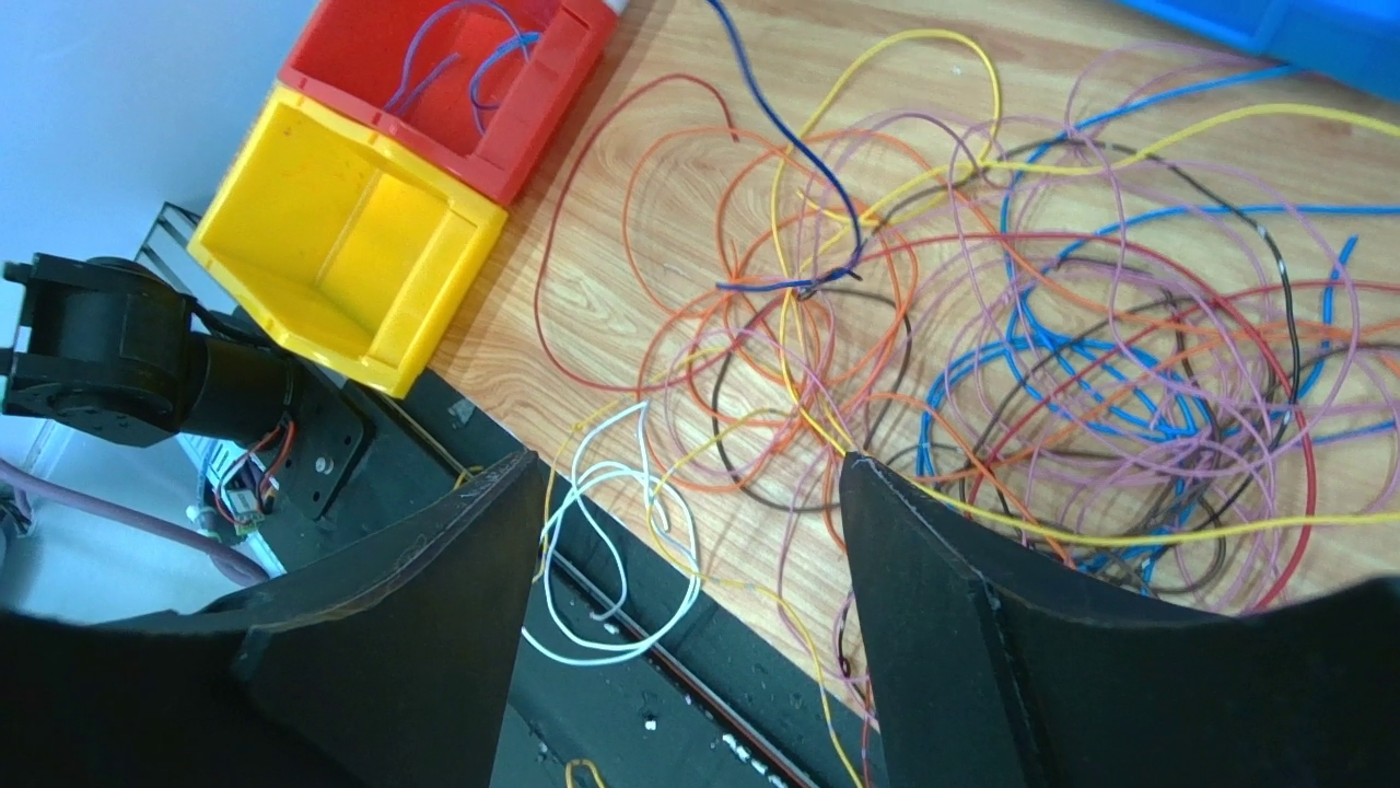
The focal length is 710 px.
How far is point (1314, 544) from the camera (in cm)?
21.2
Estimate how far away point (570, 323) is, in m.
0.377
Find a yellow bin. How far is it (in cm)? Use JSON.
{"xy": [347, 236], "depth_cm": 48.9}
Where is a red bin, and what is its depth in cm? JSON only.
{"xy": [342, 69], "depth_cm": 44.4}
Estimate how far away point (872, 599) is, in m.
0.122
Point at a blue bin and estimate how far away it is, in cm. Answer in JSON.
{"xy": [1334, 36], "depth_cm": 20.7}
